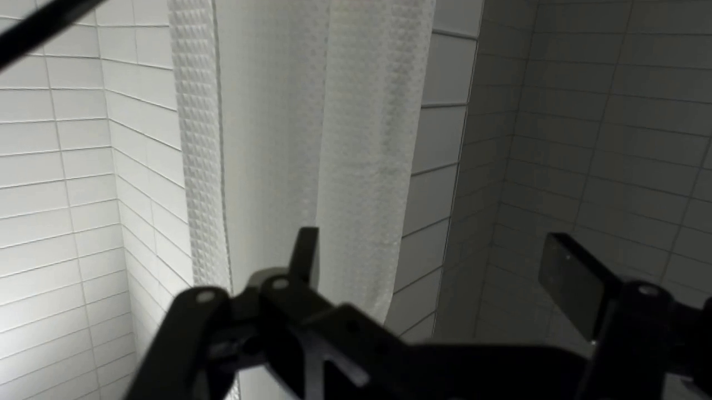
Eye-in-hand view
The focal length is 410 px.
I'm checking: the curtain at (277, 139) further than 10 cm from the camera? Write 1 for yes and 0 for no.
1
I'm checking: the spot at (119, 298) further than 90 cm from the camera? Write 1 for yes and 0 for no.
1
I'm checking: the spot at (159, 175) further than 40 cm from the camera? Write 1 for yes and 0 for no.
1
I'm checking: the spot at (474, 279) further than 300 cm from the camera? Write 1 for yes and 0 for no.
0
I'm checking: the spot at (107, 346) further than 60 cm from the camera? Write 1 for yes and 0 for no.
1
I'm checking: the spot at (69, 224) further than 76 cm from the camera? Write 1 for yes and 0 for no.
1
